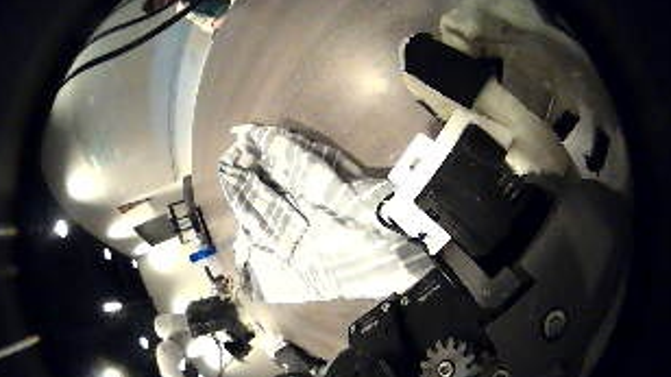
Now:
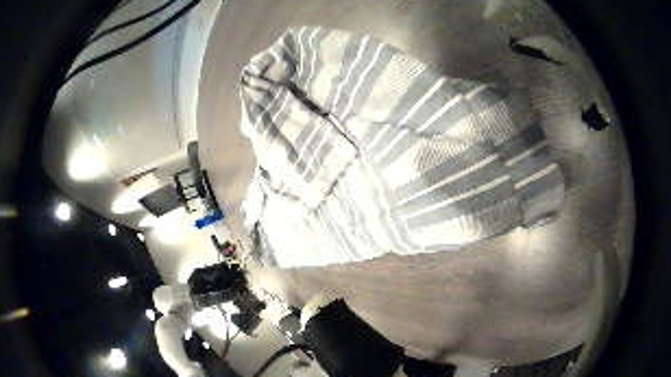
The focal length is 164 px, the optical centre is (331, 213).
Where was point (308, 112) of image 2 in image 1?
[270, 193]
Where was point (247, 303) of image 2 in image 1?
[238, 333]
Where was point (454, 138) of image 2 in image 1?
[361, 224]
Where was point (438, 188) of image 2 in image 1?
[357, 258]
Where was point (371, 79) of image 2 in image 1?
[305, 178]
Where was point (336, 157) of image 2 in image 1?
[294, 226]
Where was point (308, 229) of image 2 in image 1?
[285, 274]
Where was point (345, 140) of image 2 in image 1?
[299, 214]
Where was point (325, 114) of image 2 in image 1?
[284, 193]
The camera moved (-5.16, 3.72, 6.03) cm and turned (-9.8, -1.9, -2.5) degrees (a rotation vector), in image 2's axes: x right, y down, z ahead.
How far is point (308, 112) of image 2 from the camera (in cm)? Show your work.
In image 1: (270, 193)
Lens distortion: too large to triangulate
Depth ~ 16.0 cm
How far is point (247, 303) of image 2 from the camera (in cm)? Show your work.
In image 1: (238, 333)
Lens distortion: too large to triangulate
Depth ~ 36.8 cm
